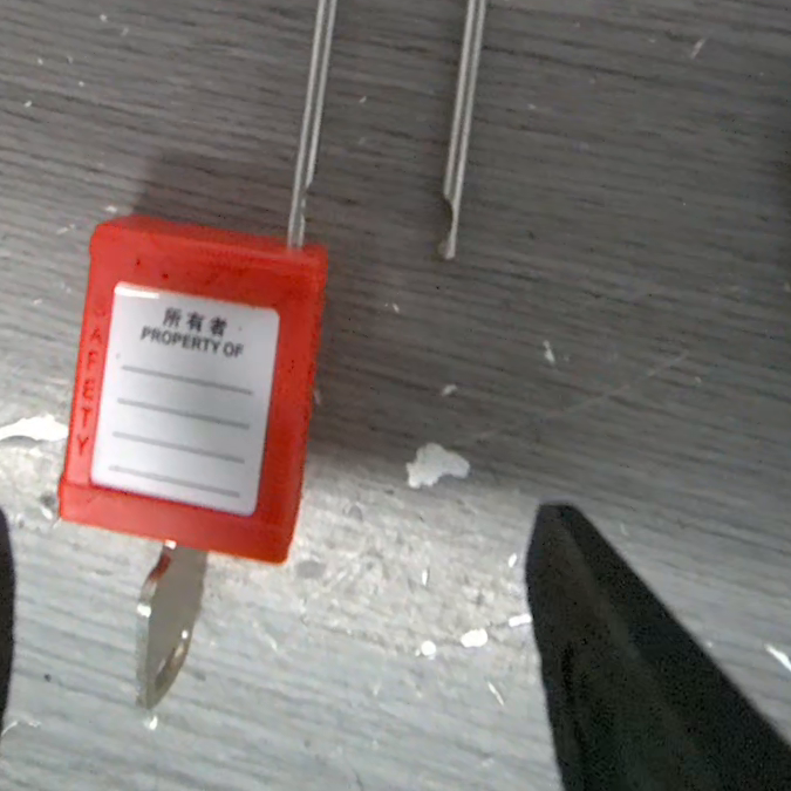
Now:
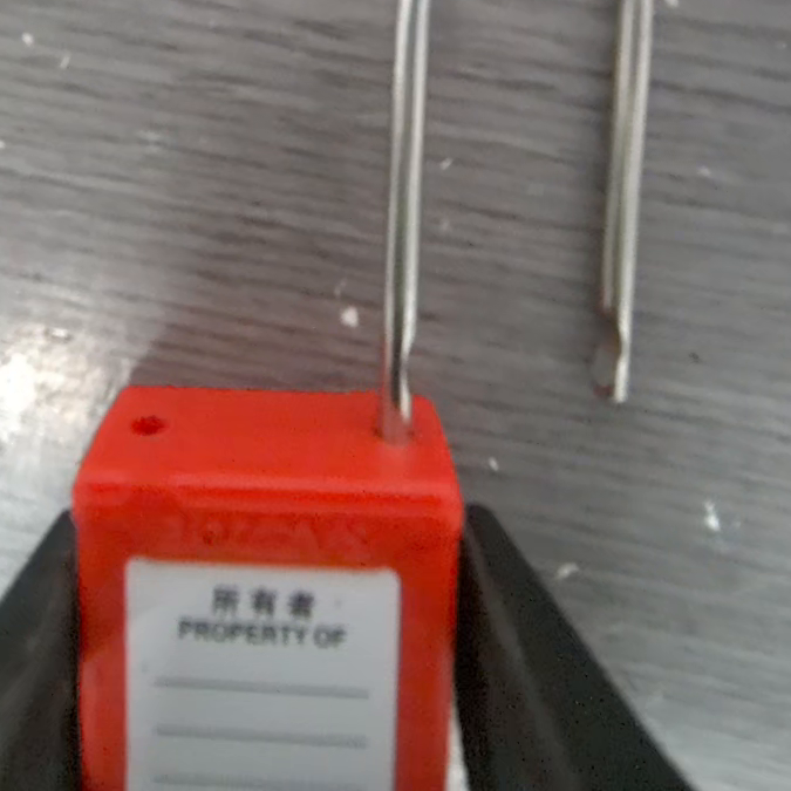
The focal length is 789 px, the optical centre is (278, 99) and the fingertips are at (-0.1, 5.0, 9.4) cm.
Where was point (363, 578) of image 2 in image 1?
[258, 313]
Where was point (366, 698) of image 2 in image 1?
[251, 394]
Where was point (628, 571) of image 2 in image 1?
[492, 391]
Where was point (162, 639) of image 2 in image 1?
[131, 338]
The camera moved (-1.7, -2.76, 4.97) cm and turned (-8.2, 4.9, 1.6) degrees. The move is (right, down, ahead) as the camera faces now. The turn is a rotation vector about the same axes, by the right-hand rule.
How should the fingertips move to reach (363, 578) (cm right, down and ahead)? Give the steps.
Same point in image 1: (258, 313)
Lens distortion: small
With the camera's turn undone = (258, 313) rotated by (8.2, -4.9, -1.6) degrees = (196, 198)
Disparity in y = 198 - 578 = -380 px
Pixels from centre = 198 - 99 = 99 px
Depth = (focal length * move down - pixels from centre * move ahead) / disparity = (789 * (-2.76) - 99 * 4.97) / (-380) = (-2177.64 - 492.03) / (-380) = -2669.67 / (-380) = 7.0 cm
Right of the camera: about 0.8 cm
Down from the camera: about 4.0 cm
From the fingertips = (right, down, depth) - fingertips = (0.8, 4.0, 7.0) - (-0.1, 5.0, 9.4) = (0.9, -1.0, -2.4) cm
Between the fingers? no
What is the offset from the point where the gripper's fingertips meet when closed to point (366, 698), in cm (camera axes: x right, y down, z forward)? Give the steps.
Same point in image 1: (251, 394)
Lens distortion: small
With the camera's turn undone = (251, 394) rotated by (8.2, -4.9, -1.6) degrees = (192, 274)
Disparity in y = 274 - 698 = -424 px
Pixels from centre = 274 - 99 = 175 px
Depth = (focal length * move down - pixels from centre * move ahead) / disparity = (789 * (-2.76) - 175 * 4.97) / (-424) = (-2177.64 - 869.75) / (-424) = -3047.39 / (-424) = 7.2 cm
Right of the camera: about 0.8 cm
Down from the camera: about 5.1 cm
From the fingertips = (right, down, depth) - fingertips = (0.8, 5.1, 7.2) - (-0.1, 5.0, 9.4) = (0.9, 0.1, -2.2) cm
Between the fingers? yes
